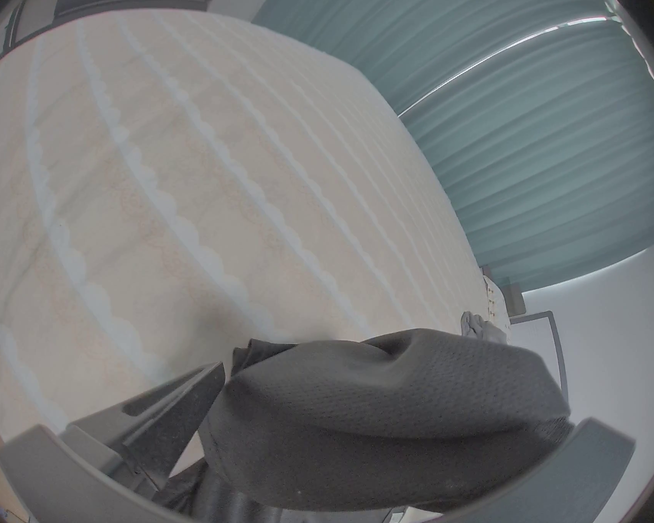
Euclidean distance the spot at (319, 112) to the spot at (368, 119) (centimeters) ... 27.1
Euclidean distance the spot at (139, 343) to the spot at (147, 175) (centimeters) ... 12.2
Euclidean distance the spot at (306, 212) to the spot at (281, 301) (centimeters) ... 10.1
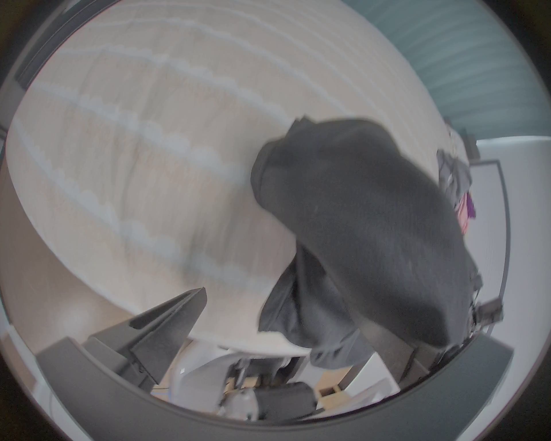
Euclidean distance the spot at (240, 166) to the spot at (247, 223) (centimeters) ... 4.7
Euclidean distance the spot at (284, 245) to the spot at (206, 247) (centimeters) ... 6.6
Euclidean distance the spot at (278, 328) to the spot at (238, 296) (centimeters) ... 5.2
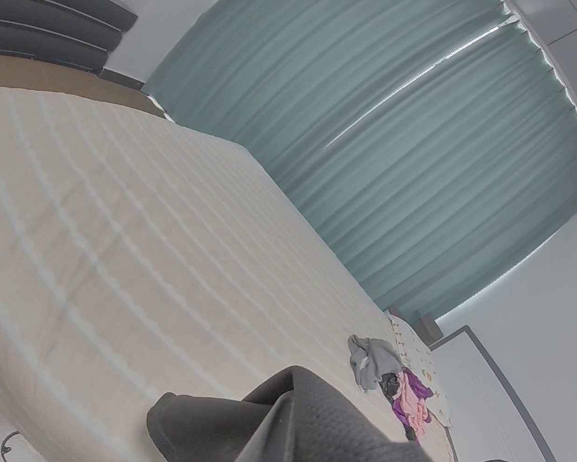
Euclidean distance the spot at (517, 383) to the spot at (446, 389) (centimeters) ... 44.2
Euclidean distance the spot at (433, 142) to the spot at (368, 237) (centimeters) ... 87.1
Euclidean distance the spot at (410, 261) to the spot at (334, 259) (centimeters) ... 76.4
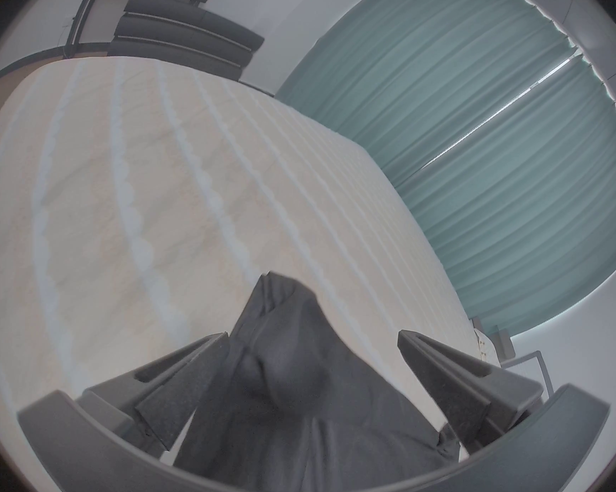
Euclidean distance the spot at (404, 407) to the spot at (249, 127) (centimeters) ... 49.1
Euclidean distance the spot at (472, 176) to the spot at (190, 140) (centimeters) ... 157.5
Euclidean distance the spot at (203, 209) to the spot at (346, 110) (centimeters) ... 172.1
